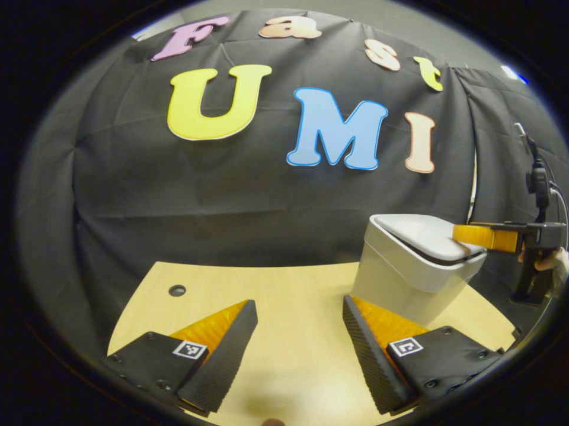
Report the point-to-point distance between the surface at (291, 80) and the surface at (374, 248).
0.65 m.
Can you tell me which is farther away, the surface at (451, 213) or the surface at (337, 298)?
The surface at (451, 213).
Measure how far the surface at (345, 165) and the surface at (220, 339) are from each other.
0.67 m.
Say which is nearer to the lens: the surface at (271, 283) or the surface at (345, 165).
The surface at (271, 283).
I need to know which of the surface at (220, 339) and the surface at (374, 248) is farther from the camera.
The surface at (374, 248).
